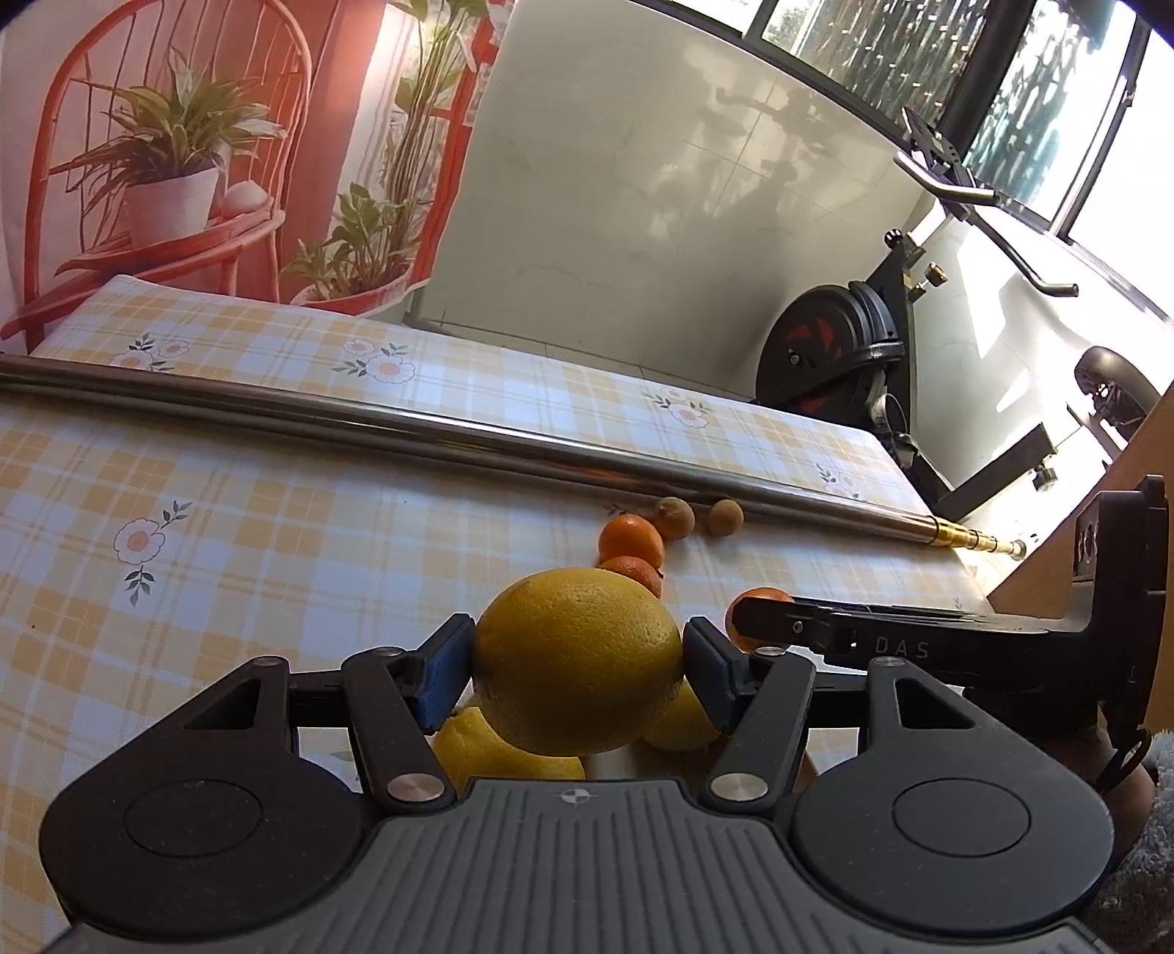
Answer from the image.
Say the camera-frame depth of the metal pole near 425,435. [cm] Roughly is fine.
32 cm
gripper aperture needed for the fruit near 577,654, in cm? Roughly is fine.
5 cm
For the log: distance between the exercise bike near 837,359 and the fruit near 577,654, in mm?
1252 mm
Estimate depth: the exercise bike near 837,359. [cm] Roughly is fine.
115 cm
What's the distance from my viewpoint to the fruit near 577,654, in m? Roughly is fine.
0.12 m
